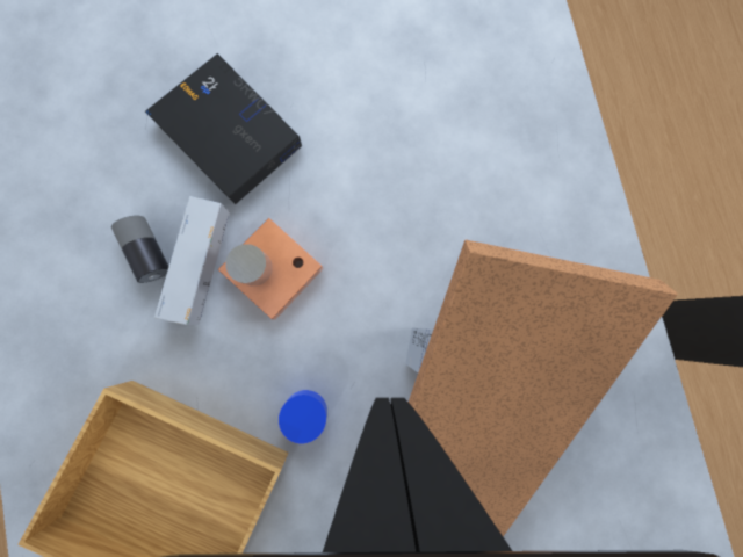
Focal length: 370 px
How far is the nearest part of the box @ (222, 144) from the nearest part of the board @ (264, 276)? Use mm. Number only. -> 34
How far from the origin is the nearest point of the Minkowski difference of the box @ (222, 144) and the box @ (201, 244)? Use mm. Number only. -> 8
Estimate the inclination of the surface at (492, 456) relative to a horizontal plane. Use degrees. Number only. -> 37
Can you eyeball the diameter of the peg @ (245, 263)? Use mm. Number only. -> 30
